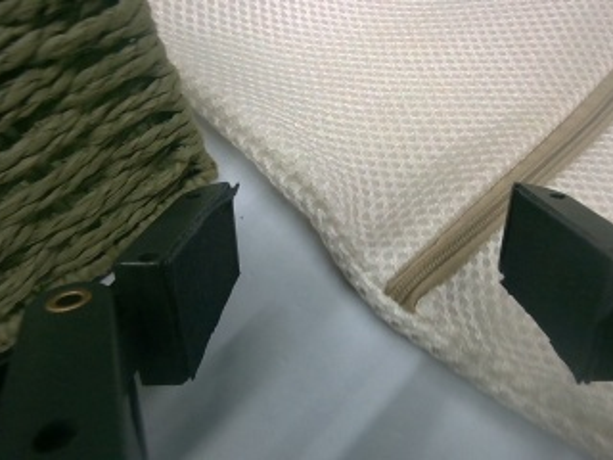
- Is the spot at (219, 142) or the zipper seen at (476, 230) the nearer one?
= zipper seen at (476, 230)
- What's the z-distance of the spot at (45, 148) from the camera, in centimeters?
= 9.1
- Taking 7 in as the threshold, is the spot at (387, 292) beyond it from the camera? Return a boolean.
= false
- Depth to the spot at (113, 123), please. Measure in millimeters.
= 99
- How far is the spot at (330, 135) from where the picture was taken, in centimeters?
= 14.3
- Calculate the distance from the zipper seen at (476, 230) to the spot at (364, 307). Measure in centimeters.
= 4.0
